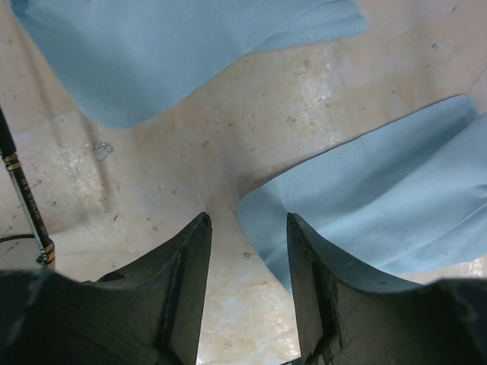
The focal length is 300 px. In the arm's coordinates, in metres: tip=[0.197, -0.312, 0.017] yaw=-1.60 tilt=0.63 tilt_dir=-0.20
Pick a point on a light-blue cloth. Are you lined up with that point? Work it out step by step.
Light-blue cloth: at (396, 195)
Where the gripper would land if it went straight down: (248, 217)
Gap right in the image ≈ 0.081 m
Gap up in the image ≈ 0.008 m
Image right, in the arm's axes = (cos(yaw), sin(yaw)) = (cos(-1.60), sin(-1.60)) = (-0.029, -1.000)
Image up, in the arm's axes = (-sin(yaw), cos(yaw)) = (1.000, -0.029)
Move = gap right × image right + gap up × image up = 0.081 × (-0.029, -1.000) + 0.008 × (1.000, -0.029) = (0.006, -0.081) m
Goal = tip + move = (0.197, -0.312) + (0.006, -0.081) = (0.203, -0.393) m
Distance to move = √(0.006² + (-0.081)²) = 0.081 m
Lined up (within 0.02 m)? 0.081 ≥ 0.02, so no
